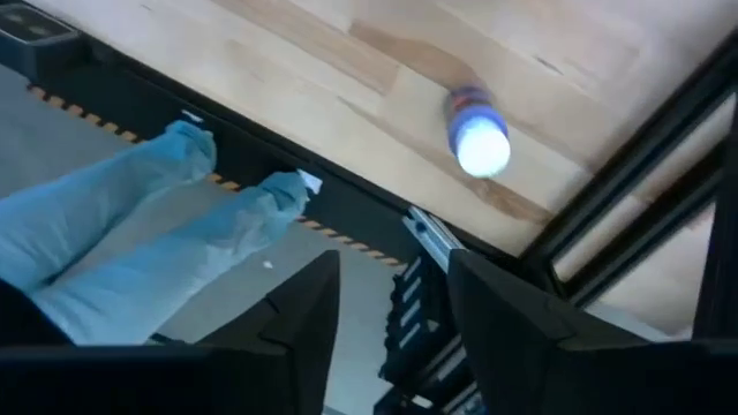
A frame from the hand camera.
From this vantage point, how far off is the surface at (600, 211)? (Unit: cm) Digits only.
28.7
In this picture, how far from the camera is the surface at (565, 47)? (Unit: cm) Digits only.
25.0
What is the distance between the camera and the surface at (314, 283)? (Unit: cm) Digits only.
8.1
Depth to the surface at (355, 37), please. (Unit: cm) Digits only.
26.7
